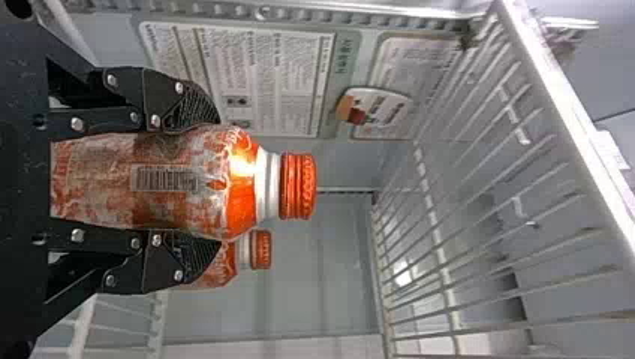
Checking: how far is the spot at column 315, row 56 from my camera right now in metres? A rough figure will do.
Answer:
It's about 0.26 m away.
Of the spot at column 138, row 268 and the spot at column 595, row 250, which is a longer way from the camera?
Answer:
The spot at column 595, row 250, I'd say.
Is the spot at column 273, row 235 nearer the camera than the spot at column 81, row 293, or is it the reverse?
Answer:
The spot at column 81, row 293, by the look of it.
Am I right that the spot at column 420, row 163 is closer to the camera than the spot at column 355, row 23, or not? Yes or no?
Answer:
no
